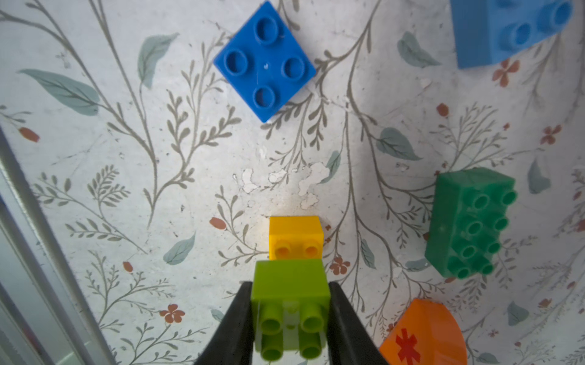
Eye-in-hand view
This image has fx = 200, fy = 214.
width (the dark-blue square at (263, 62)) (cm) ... 3
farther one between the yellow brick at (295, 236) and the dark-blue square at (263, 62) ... yellow brick
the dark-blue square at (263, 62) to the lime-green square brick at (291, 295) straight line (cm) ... 9
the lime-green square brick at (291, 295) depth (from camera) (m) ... 0.08
